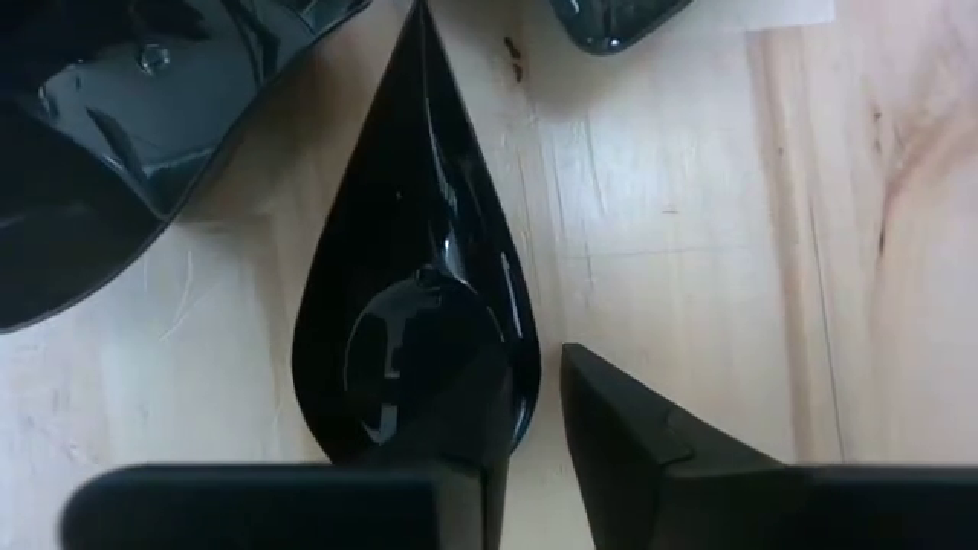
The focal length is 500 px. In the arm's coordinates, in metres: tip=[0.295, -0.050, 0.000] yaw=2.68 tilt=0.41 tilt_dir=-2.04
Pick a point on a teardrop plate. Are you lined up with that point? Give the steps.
Teardrop plate: pixel (413, 320)
Spot straight below the gripper: (535, 361)
Offset right in the image ≈ -0.025 m
Offset up in the image ≈ 0.010 m
Image right, in the arm's axes = (cos(yaw), sin(yaw)) = (cos(2.68), sin(2.68)) = (-0.895, 0.445)
Image up, in the arm's axes = (-sin(yaw), cos(yaw)) = (-0.445, -0.895)
Move = offset right * image right + offset up * image up = -0.025 * (-0.895, 0.445) + 0.010 * (-0.445, -0.895) = (0.018, -0.020) m
Target = tip + move = (0.295, -0.050) + (0.018, -0.020) = (0.313, -0.070) m
Length of the move = sqrt(0.018^2 + (-0.020)^2) = 0.027 m
Lined up (within 0.02 m)? 0.027 >= 0.02, so no
